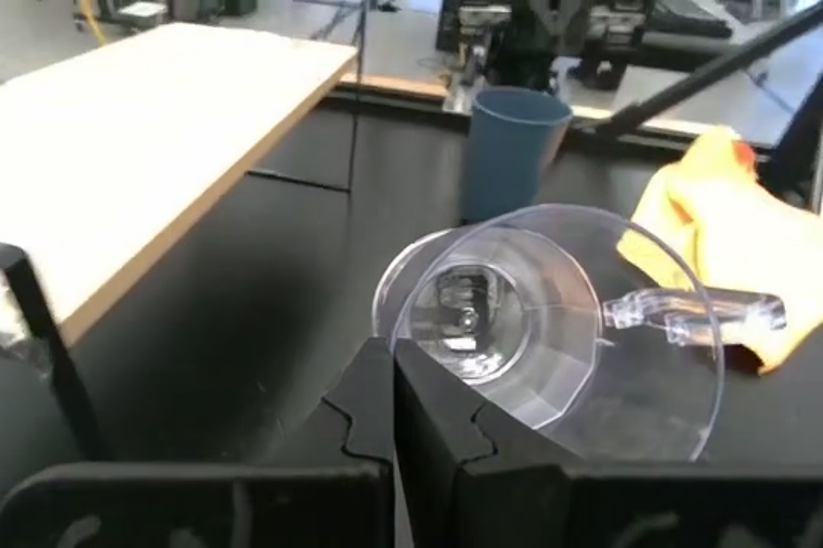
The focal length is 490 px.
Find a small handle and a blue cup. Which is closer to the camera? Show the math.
Small handle: at (668, 309), depth ~ 13.8 cm
Blue cup: at (499, 181), depth ~ 44.5 cm
Depths: 13.8 < 44.5
Answer: small handle
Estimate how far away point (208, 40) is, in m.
0.45
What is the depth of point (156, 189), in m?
0.24
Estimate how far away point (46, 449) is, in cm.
29.2
